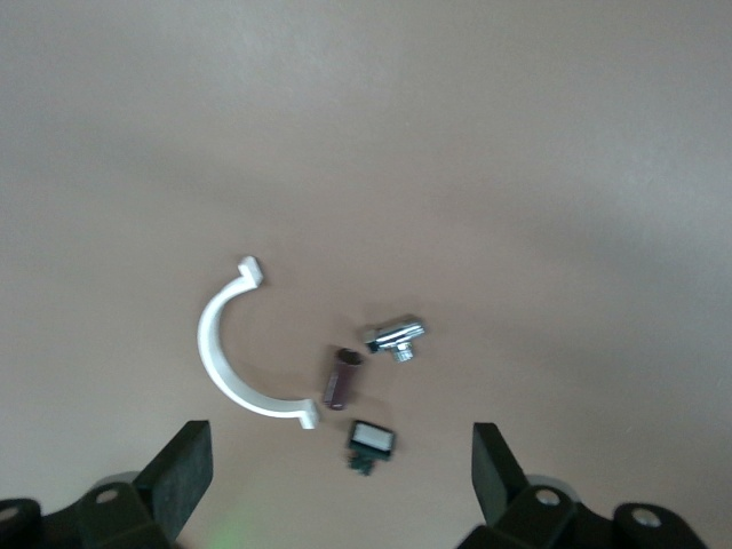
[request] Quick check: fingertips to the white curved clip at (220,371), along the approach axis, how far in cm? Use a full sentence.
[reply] Only counting the approach direction, the white curved clip at (220,371) is forward of the fingertip plane by 32.2 cm.
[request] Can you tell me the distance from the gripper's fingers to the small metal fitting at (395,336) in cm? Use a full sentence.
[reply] Distance from the claw tips to the small metal fitting at (395,336) is estimated at 28.7 cm.
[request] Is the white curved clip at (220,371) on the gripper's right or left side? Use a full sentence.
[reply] The side of the gripper that the white curved clip at (220,371) is on is the left.
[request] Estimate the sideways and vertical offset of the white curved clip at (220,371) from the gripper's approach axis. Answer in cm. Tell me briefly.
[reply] Go 15.6 cm left and 6.8 cm down.
